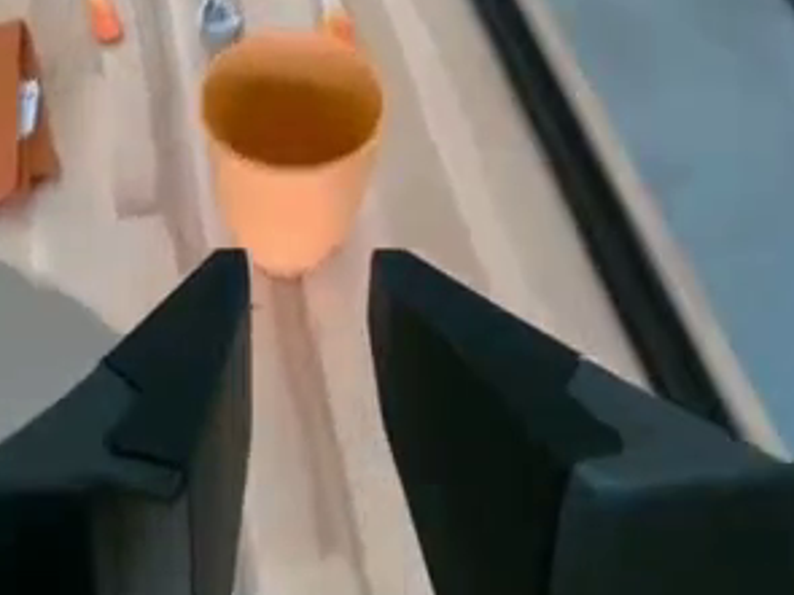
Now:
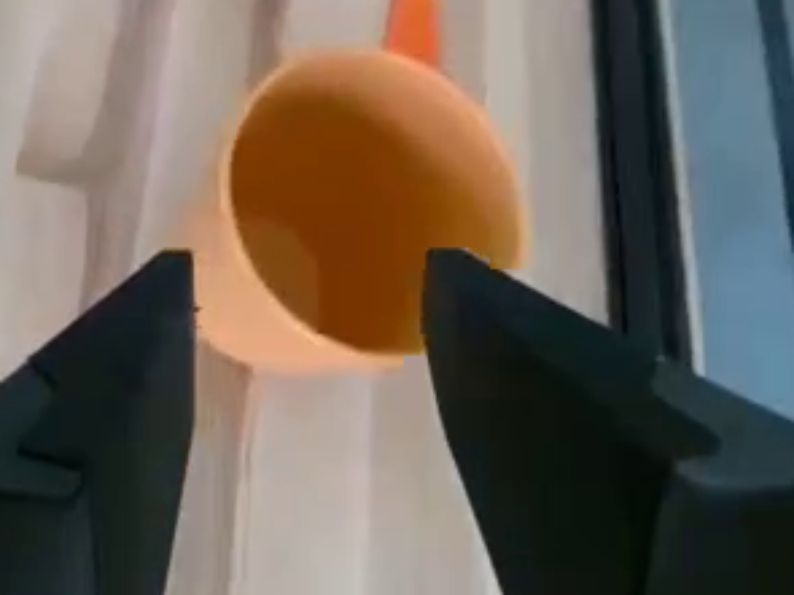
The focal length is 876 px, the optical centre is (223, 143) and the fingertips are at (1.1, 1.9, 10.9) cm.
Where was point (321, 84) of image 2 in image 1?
[250, 73]
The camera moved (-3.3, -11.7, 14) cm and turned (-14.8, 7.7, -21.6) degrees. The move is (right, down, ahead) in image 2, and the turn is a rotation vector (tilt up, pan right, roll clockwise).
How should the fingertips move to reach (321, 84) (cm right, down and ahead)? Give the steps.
Same point in image 1: (250, 73)
Lens distortion: small
With the camera's turn undone = (250, 73) rotated by (14.8, -7.7, 21.6) degrees = (202, -167)
Parallax in y = -167 - 84 = -251 px
Pixels from centre = -167 - 143 = -310 px
Depth = (focal length · move down - pixels from centre · move ahead) / parallax = (876 · (-11.7) - (-310) · 14) / (-251) = (-10249.2 - (-4340)) / (-251) = -5909.2 / (-251) = 23.5 cm
Right of the camera = (x - centre x) · depth / focal length = (321 - 223) · 23.5 / 876 = 2.6 cm
Down from the camera = (y - centre y) · depth / focal length = (84 - 143) · 23.5 / 876 = -1.6 cm
From the fingertips = (right, down, depth) - fingertips = (2.6, -1.6, 23.5) - (1.1, 1.9, 10.9) = (1.5, -3.5, 12.6) cm
If I closed now, would that point be between the fingertips? no
